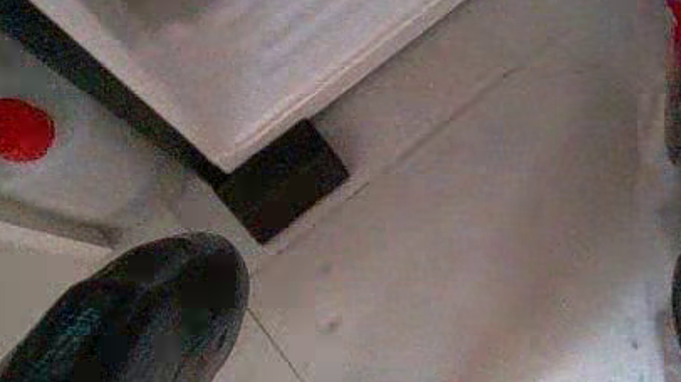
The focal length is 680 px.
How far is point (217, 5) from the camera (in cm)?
59.1
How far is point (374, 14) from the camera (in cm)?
59.4
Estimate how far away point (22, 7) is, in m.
0.305
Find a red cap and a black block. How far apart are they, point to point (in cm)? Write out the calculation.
Red cap: at (20, 134), depth ≈ 43.9 cm
Black block: at (279, 176), depth ≈ 62.9 cm
Difference across the image ≈ 13.7 cm
Depth difference = 62.9 - 43.9 = 19.0 cm
Total distance = √(difference across the image² + depth difference²) = √(13.7² + 19.0²) = 23.4 cm
